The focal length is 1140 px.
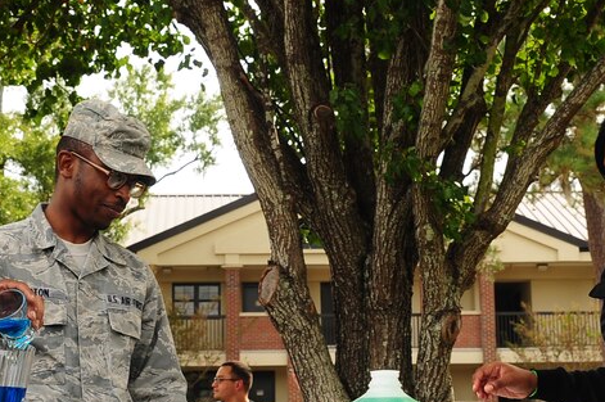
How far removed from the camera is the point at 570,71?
30.2 ft

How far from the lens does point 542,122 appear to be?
622 inches

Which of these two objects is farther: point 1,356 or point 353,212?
point 353,212

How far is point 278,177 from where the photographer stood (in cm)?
742

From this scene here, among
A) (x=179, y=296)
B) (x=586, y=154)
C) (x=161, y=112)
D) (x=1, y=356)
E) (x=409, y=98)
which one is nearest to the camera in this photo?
(x=1, y=356)

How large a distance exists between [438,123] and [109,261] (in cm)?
323

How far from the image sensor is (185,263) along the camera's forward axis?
36084 millimetres

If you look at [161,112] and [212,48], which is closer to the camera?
[212,48]

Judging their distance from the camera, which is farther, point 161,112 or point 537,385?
point 161,112

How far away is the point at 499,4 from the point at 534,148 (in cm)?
117

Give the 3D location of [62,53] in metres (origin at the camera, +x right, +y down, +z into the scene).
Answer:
(-2.32, -1.43, 11.08)

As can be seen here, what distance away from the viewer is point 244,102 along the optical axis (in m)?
7.44

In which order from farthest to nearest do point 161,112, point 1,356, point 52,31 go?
point 161,112 > point 52,31 > point 1,356

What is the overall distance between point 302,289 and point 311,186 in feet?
2.24

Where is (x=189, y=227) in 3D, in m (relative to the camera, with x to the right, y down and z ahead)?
(-3.57, 0.85, 36.05)

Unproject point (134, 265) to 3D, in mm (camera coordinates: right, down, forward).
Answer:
(-641, 245, 4338)

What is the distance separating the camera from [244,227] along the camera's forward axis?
35999mm

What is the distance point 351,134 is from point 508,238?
29369 mm

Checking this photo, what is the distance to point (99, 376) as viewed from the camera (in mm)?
3974

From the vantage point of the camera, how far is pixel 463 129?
7.82 meters

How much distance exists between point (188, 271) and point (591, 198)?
19.2m

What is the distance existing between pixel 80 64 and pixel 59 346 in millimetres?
7294

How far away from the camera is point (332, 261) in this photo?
7.51 metres
